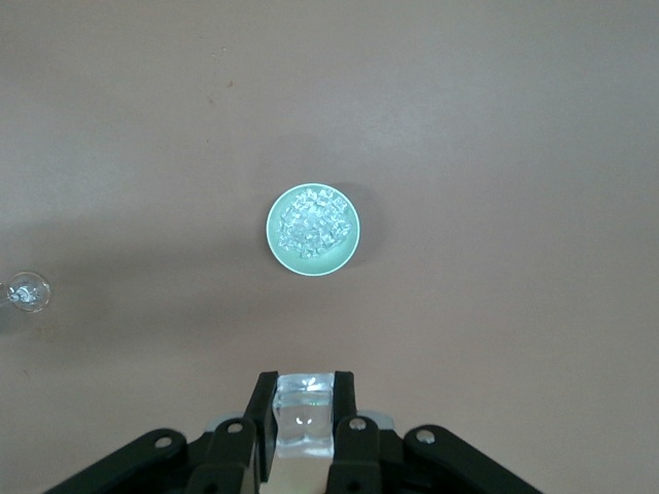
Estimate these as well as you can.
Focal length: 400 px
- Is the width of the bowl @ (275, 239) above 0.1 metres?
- yes
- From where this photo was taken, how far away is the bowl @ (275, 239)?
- 593 millimetres
